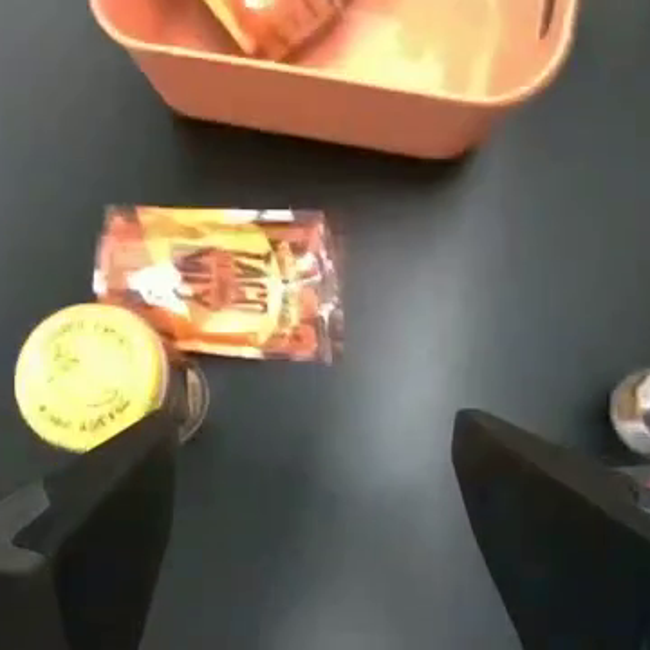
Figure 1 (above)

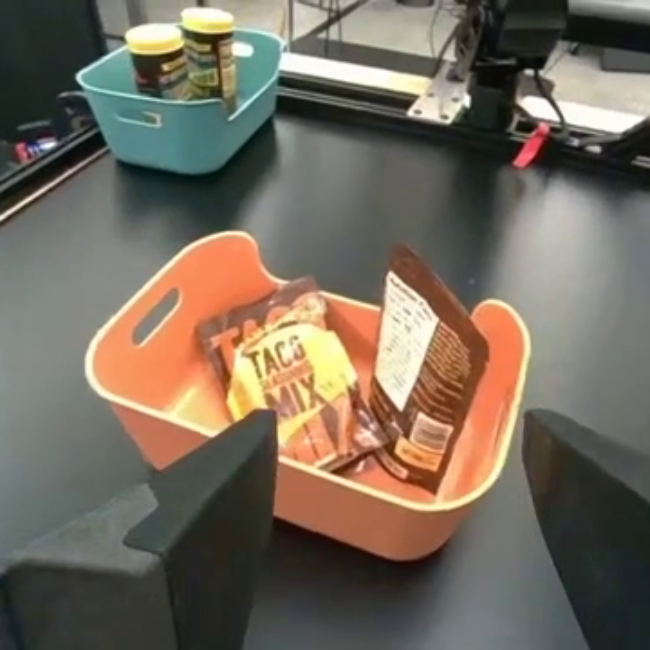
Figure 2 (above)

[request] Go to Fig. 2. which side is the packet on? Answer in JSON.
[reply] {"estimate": "right"}
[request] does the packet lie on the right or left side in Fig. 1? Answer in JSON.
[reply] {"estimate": "left"}
